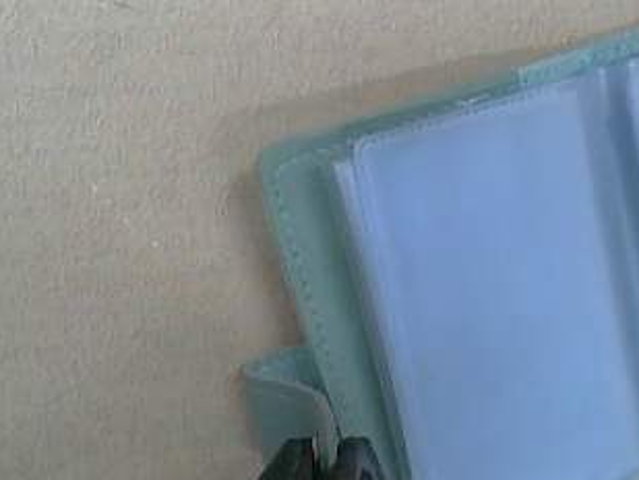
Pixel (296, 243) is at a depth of 15.6 centimeters.
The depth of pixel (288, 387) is 16.1 centimeters.
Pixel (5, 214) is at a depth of 15.2 centimeters.
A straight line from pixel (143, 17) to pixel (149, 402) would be 7.3 centimeters long.
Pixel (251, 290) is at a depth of 16.4 centimeters.
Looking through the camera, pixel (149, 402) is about 16.1 centimeters away.
